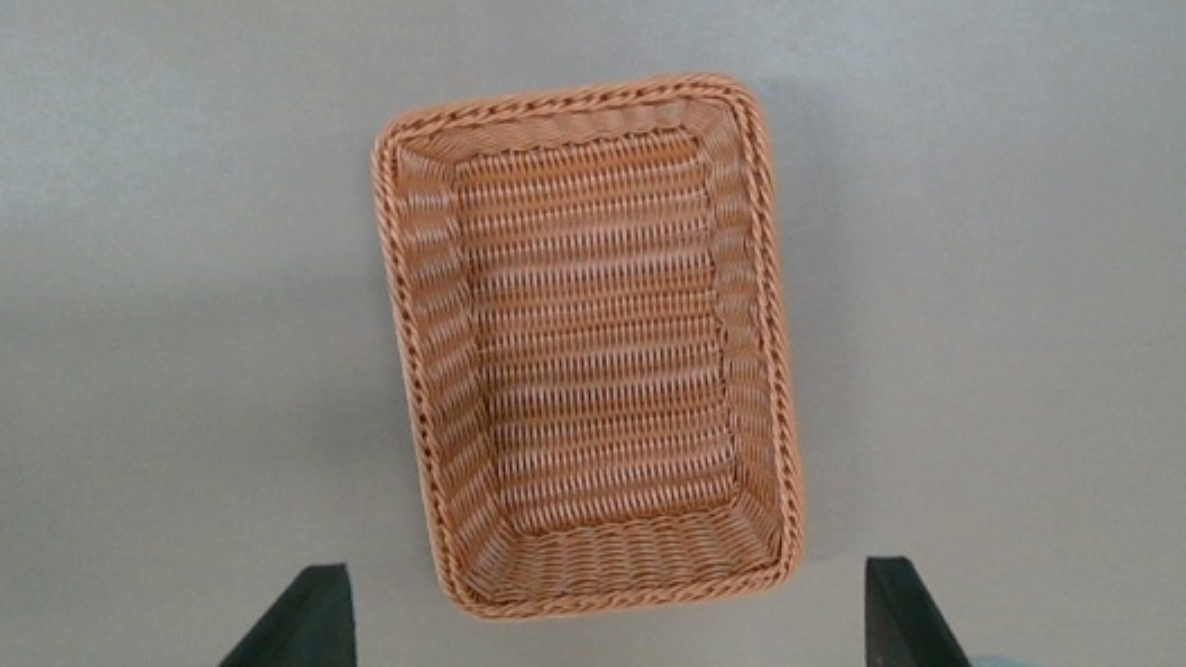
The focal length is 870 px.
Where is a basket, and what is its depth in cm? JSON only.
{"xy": [580, 243], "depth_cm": 59.6}
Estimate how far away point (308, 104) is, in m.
0.591
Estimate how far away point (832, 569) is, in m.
0.633
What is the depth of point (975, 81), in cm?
58.1
